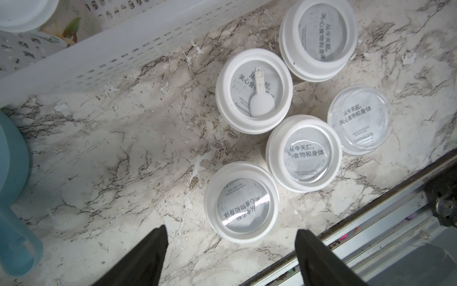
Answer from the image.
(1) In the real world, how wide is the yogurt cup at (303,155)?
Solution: I'd say 7.0 centimeters.
